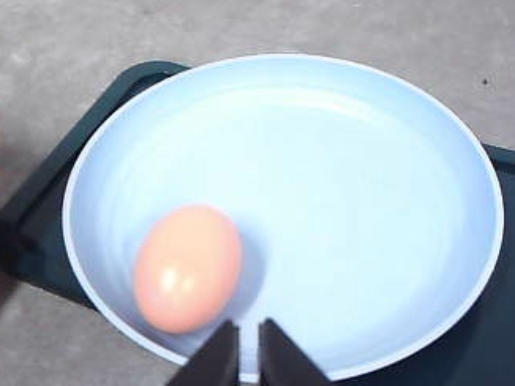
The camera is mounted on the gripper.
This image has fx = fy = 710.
Wider than 0.059 m? I mean the egg. Answer yes or no.
Answer:
No
Hey, which is nearer the camera, the plate or the egg?
Answer:
The egg
What distance separates the plate near 360,195 from the egg near 188,264? Round it.
Answer:
0.11 m
